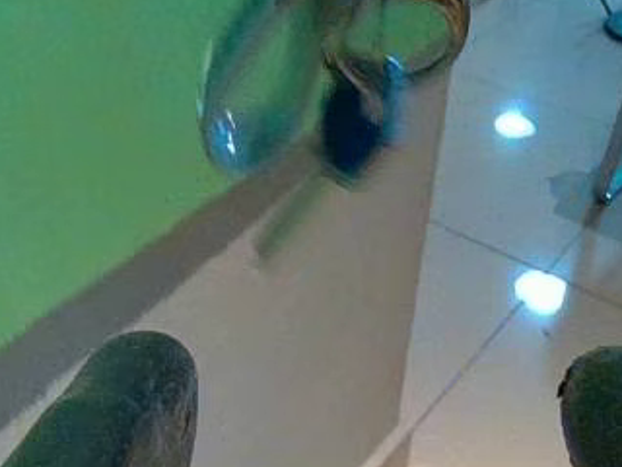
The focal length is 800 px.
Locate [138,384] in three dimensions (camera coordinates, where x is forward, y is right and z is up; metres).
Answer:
(0.085, -0.019, -0.016)

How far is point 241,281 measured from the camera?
0.543 metres

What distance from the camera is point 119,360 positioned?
0.296ft

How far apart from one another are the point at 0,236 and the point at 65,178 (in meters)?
0.038

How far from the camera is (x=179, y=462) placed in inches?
3.76

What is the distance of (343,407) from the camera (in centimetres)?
81.5

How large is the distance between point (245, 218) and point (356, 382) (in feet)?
1.173

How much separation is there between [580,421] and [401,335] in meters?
0.775

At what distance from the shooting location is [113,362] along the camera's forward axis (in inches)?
3.52

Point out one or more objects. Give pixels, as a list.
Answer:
- blurred clear hook (284, 65)
- glossy tiled floor (547, 417)

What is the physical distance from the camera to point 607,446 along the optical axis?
0.089m

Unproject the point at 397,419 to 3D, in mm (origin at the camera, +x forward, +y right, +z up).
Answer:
(964, 107, -231)

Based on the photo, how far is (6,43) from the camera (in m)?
0.312

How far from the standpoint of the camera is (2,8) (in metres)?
0.306
